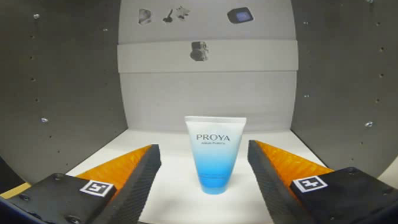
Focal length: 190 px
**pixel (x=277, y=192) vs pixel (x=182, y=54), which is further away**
pixel (x=182, y=54)

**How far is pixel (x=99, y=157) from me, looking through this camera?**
roughly 33.7 centimeters

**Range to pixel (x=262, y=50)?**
roughly 39.1 centimeters

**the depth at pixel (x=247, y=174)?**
roughly 29.2 centimeters

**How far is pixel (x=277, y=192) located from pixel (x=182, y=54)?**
roughly 38.7 centimeters

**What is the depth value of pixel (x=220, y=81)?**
roughly 42.6 centimeters

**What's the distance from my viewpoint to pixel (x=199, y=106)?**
roughly 45.3 centimeters

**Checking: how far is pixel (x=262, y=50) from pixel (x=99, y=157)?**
roughly 42.8 centimeters

